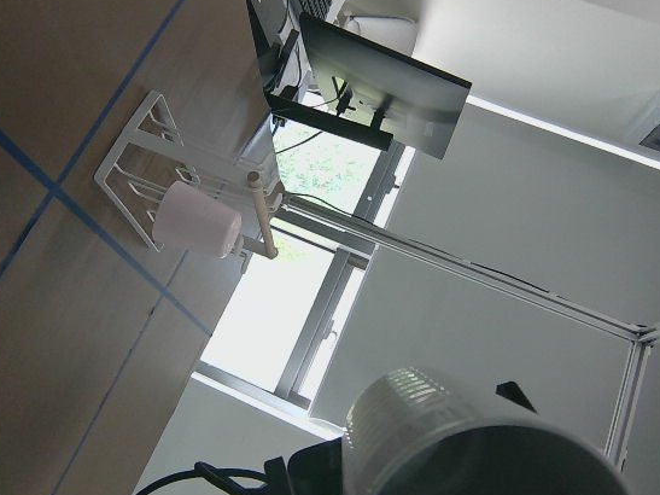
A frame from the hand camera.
[request] delta depth the surface at (346, 127) vs the surface at (115, 406)?
[reply] ~26 cm
[request] What is the depth value of the surface at (64, 401)?
[reply] ~76 cm
[request] Distance of the surface at (57, 292) from the lens?
[reply] ~64 cm
[request] Is the surface at (628, 89) further away from the camera than the surface at (402, 246)?
[reply] yes
[request] Range to the surface at (135, 158)?
[reply] ~69 cm
